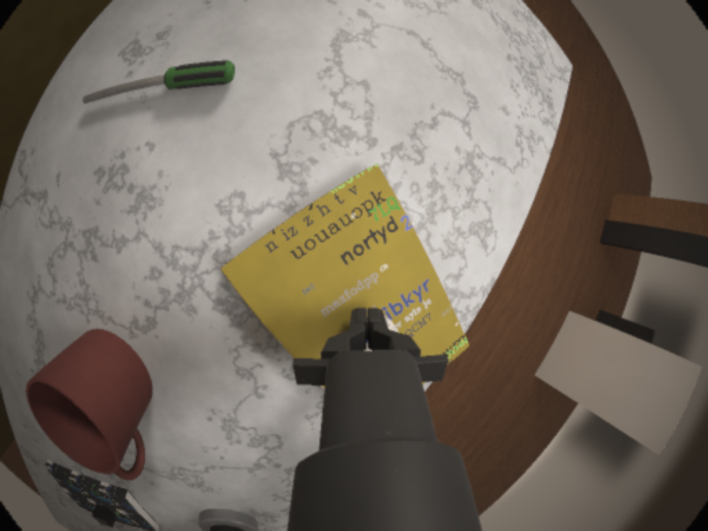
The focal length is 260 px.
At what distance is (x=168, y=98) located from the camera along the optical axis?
5.33 inches

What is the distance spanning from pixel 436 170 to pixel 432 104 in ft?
0.202

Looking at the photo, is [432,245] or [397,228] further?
[432,245]

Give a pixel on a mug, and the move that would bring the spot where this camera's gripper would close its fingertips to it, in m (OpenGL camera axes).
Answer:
(107, 394), offset (-0.177, -0.047, 0.082)

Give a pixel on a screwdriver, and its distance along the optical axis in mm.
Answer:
[176, 79], 121 mm

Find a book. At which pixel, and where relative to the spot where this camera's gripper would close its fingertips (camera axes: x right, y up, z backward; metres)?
[346, 273], offset (-0.015, 0.036, 0.004)

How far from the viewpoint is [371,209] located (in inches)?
7.14

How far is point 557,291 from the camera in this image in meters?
1.596

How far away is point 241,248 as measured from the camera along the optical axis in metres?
0.176

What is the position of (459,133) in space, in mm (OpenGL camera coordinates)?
(96, 120, -207)

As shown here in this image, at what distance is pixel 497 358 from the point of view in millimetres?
1500

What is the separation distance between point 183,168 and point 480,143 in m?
0.255

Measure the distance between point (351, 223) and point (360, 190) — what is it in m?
0.024

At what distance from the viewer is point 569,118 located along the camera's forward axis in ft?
4.454

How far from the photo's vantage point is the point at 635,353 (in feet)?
3.362

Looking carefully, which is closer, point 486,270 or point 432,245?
point 432,245

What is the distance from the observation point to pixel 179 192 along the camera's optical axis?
155 mm

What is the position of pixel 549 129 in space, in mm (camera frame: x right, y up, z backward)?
(251, 175, -241)

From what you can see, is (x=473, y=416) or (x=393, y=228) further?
(x=473, y=416)

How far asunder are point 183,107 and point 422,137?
192mm
